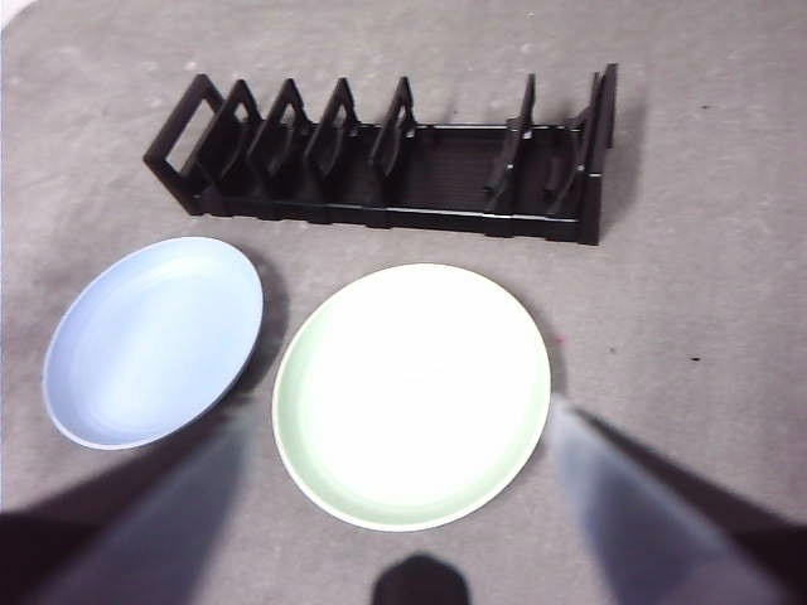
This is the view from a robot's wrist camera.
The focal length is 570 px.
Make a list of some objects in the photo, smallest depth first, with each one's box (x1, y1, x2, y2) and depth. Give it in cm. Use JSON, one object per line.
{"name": "light green plate", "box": [272, 265, 550, 531], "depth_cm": 41.9}
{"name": "black dish rack", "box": [144, 64, 617, 245], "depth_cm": 49.1}
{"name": "light blue plate", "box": [43, 237, 264, 450], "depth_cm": 50.2}

